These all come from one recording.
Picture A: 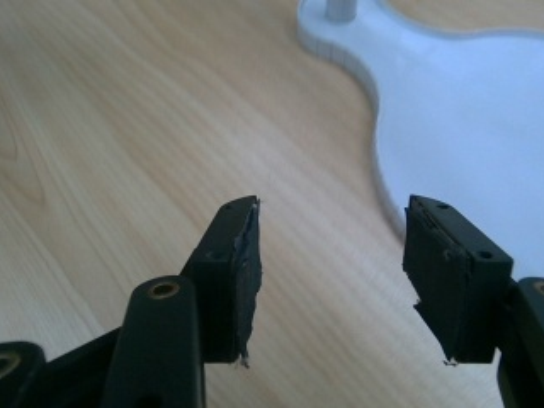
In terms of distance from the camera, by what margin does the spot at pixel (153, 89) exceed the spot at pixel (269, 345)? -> About 7.2 centimetres
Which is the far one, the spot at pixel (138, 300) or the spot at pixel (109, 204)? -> The spot at pixel (109, 204)
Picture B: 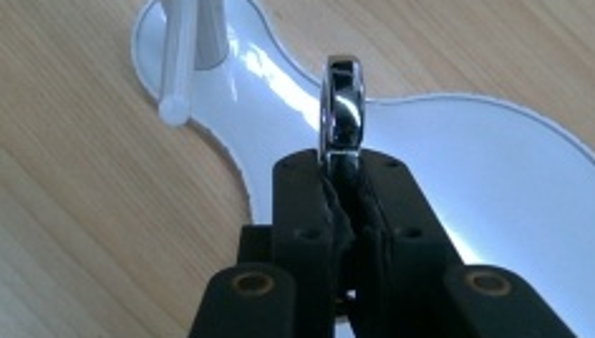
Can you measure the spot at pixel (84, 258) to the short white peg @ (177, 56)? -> About 12.9 centimetres
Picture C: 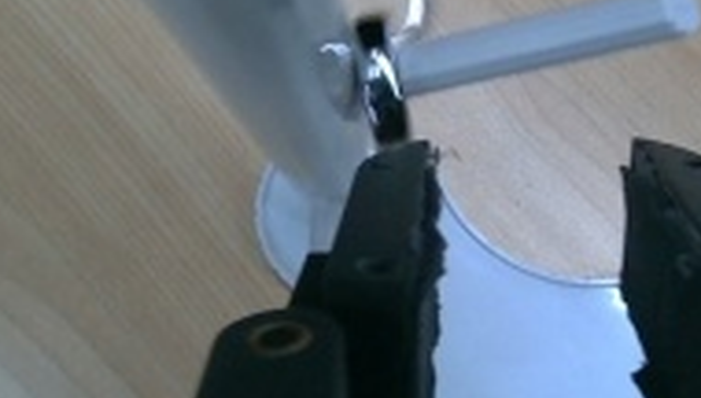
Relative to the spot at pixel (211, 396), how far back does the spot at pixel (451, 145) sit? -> About 19.9 centimetres
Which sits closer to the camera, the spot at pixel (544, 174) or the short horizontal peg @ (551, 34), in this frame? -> The short horizontal peg @ (551, 34)
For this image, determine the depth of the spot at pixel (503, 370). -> About 23.9 centimetres
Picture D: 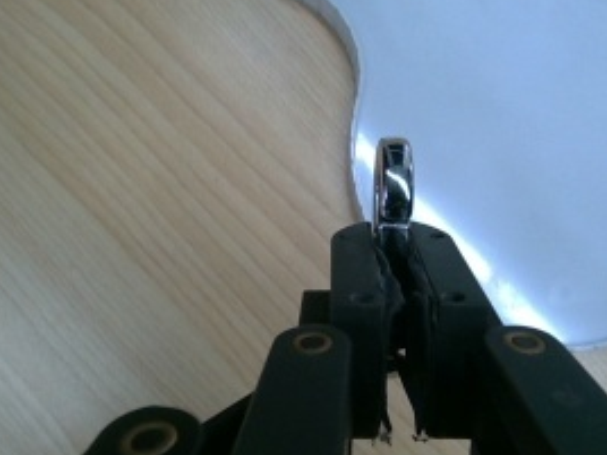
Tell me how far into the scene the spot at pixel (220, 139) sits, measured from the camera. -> About 22.5 centimetres
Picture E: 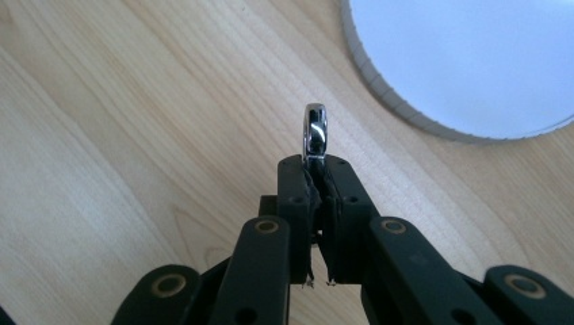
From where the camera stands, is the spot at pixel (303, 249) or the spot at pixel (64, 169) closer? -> The spot at pixel (303, 249)
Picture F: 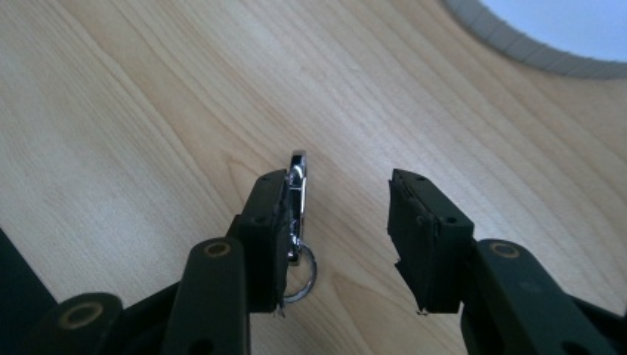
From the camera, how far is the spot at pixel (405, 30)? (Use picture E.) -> About 16.3 centimetres
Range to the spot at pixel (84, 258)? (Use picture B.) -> About 22.3 centimetres
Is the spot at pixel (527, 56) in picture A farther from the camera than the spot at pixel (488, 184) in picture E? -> Yep
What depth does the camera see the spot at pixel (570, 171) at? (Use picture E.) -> About 17.5 centimetres
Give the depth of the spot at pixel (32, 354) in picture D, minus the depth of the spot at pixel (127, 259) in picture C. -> -5.2 centimetres
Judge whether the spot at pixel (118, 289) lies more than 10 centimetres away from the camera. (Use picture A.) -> Yep
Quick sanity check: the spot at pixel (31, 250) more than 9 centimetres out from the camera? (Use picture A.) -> Yep
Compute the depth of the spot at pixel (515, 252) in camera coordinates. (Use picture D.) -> About 19.7 centimetres
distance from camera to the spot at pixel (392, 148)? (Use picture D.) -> About 9.4 centimetres
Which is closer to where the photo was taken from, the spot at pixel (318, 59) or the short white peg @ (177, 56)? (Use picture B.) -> The short white peg @ (177, 56)
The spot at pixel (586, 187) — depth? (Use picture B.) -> About 22.8 centimetres
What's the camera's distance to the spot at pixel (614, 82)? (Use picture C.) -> About 26.1 centimetres
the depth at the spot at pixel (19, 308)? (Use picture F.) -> About 14.4 centimetres
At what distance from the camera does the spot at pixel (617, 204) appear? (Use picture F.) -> About 14.6 centimetres
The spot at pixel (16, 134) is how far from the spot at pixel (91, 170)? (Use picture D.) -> About 3.8 centimetres
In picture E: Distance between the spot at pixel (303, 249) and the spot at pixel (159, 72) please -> About 14.1 centimetres
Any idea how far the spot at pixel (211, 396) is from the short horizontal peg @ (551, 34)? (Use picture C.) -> About 6.7 centimetres
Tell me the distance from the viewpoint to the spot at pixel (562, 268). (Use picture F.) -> About 14.3 centimetres
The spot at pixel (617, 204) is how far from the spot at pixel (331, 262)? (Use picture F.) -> About 13.3 centimetres
